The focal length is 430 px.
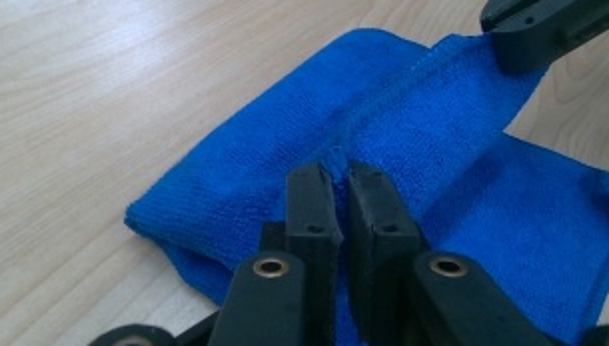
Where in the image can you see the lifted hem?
(342,197)

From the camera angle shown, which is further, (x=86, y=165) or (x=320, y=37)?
(x=320, y=37)

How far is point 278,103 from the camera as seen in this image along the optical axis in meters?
0.200

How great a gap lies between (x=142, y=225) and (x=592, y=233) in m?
0.187

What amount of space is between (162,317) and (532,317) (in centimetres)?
13.7

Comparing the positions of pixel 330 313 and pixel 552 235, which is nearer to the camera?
pixel 330 313

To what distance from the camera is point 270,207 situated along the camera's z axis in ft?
0.517

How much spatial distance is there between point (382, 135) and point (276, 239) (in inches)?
2.42

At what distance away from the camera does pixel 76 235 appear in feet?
0.541

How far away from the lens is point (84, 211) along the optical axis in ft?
0.563

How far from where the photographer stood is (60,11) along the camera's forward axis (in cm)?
24.7

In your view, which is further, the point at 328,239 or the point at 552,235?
the point at 552,235

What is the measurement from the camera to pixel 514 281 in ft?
0.569

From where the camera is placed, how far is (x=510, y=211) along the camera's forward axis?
19.3cm

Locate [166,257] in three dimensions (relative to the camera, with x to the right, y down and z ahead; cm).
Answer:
(-5.3, 3.2, 16.4)

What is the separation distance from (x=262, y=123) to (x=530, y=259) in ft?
0.411

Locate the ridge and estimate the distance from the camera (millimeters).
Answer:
(432, 83), 156 millimeters

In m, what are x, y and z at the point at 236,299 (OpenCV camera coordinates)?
(-0.010, 0.018, 0.062)

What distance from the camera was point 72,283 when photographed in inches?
6.04
